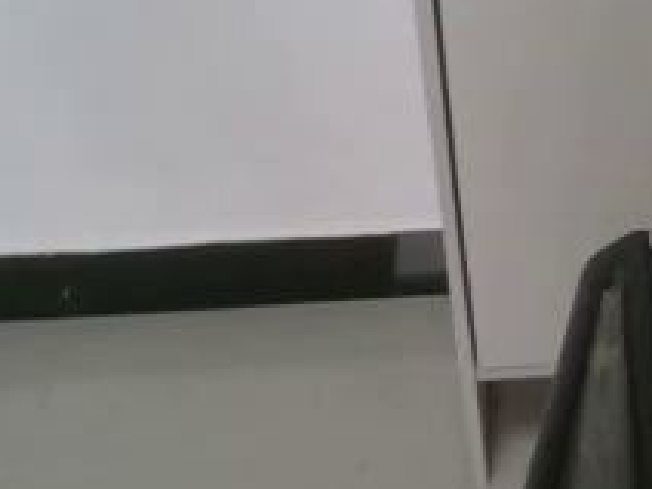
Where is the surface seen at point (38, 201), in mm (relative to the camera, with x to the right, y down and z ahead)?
(-199, -29, 793)

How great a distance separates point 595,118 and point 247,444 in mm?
358

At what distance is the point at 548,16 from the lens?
17.52 inches

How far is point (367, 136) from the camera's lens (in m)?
0.734

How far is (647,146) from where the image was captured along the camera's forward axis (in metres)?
0.473

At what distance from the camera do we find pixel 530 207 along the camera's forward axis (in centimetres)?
50.1

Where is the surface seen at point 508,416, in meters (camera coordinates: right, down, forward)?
(0.122, 0.116, 0.670)

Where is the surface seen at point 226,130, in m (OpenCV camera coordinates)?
(-0.065, -0.078, 0.745)

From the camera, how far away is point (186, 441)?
72.2 cm

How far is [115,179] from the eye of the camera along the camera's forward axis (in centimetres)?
77.7

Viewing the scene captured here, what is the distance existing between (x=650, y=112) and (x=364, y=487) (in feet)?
1.066

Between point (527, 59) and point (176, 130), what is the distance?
1.141 feet

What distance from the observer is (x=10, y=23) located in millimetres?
723

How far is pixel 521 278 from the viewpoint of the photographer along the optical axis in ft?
1.726

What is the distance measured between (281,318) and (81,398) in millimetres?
149

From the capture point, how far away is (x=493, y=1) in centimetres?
44.5

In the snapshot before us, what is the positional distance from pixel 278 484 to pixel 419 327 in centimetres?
16.3
